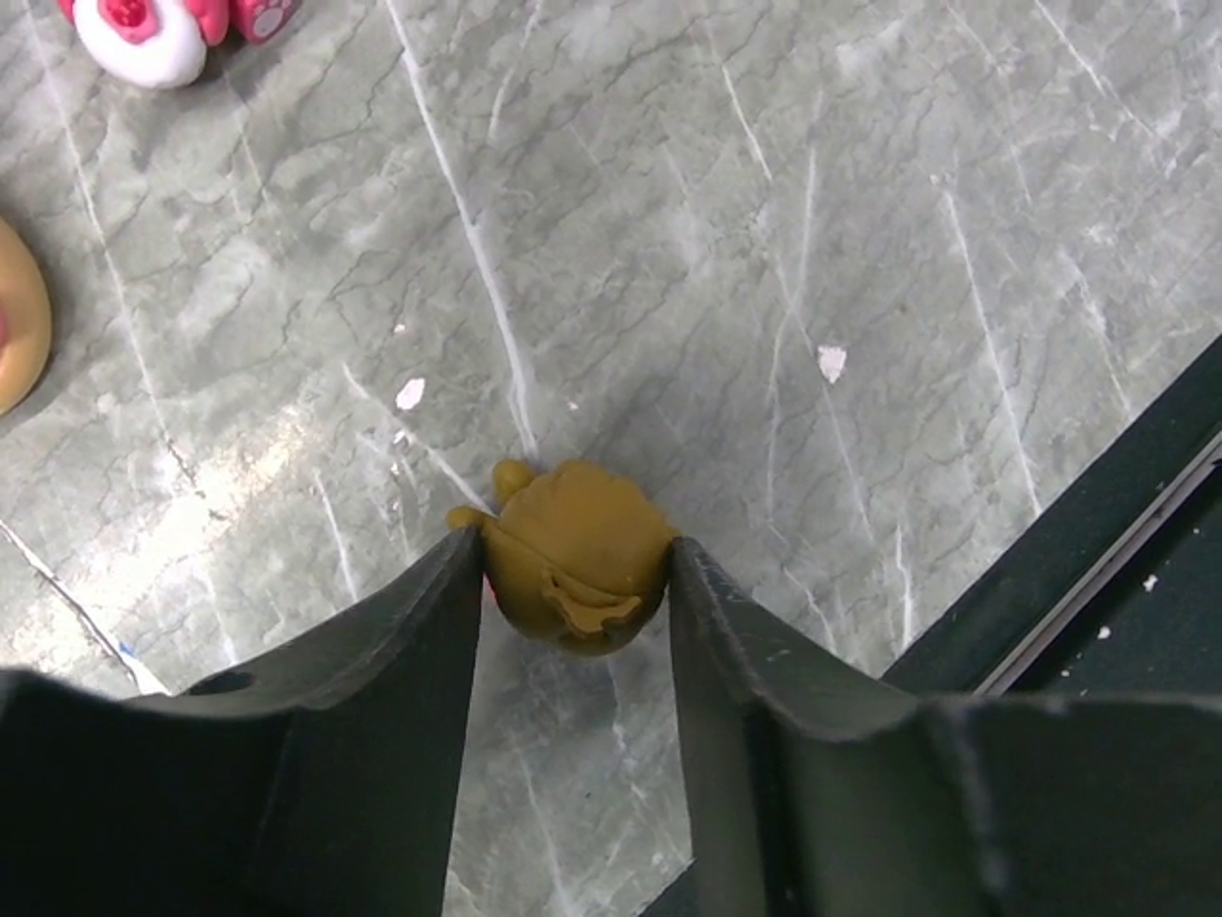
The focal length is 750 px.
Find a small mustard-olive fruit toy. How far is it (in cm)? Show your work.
Pixel: (575, 541)
Edges: (504, 611), (632, 483)
Size in the image = √((632 - 504)² + (611 - 483)²) = 181 px
Physical size ≈ 3.5 cm
Depth = focal length · physical size / size in the image = 750 · 3.5 / 181 = 14.5 cm
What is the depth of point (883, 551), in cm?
19.8
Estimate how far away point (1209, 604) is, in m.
0.215
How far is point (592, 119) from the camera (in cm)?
18.3
